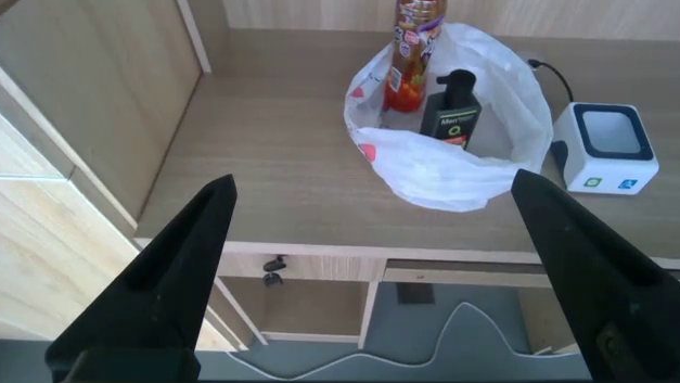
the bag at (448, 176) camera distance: 42 centimeters
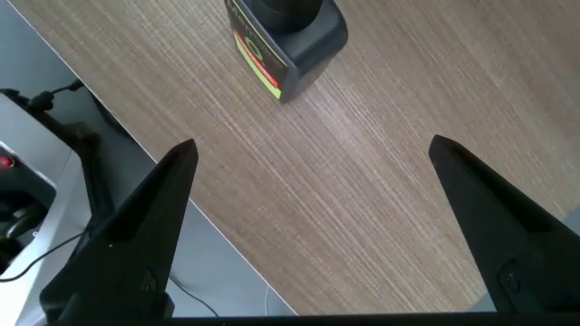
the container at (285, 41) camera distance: 14 centimeters
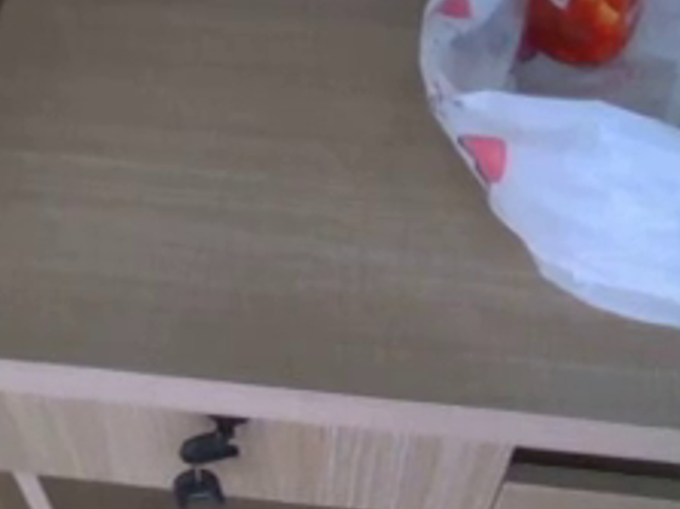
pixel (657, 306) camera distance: 48 centimeters
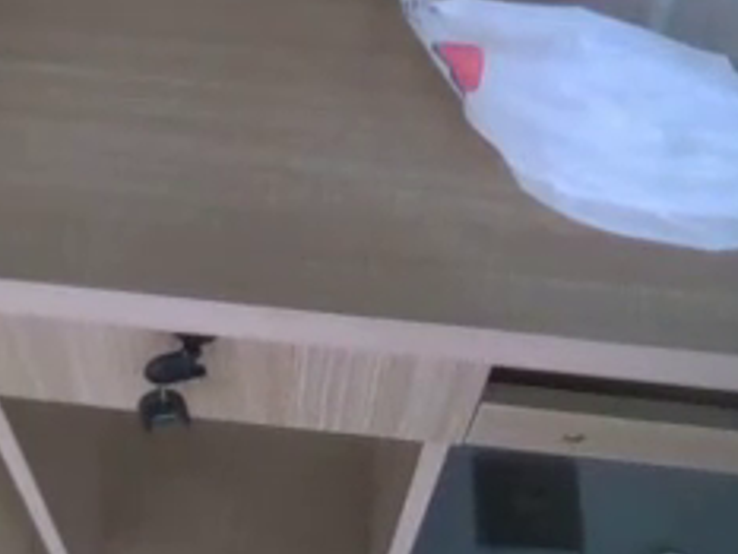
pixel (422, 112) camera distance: 53 centimeters
